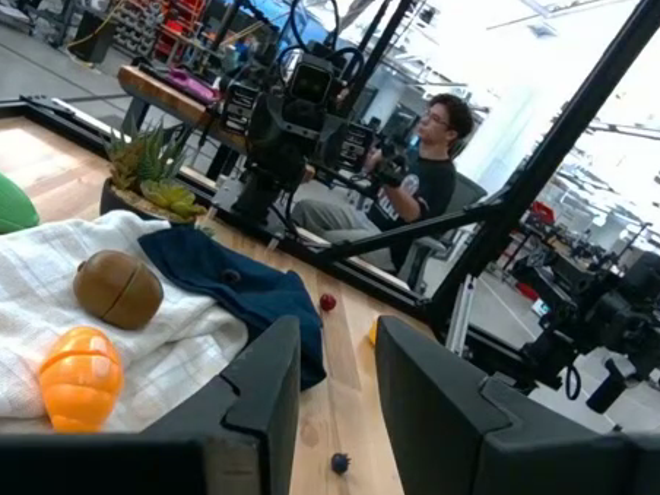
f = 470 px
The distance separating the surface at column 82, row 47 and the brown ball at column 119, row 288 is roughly 632.1 centimeters.
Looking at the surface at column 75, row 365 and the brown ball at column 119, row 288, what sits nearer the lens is the surface at column 75, row 365.
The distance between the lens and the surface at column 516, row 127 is 419.6 centimeters.
